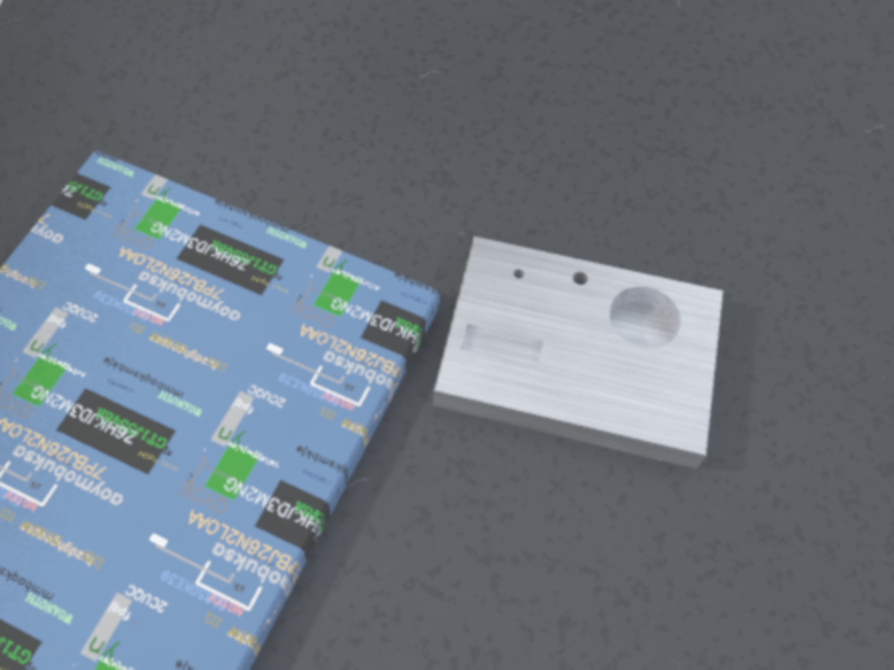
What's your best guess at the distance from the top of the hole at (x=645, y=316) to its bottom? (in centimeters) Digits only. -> 1
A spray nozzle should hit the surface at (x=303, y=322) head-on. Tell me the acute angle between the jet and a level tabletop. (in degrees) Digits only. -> 90
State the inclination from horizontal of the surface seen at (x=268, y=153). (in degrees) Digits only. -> 0
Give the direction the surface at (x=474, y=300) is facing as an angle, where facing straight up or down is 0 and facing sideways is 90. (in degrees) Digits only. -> 0
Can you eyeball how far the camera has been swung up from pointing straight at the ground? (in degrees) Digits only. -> 29
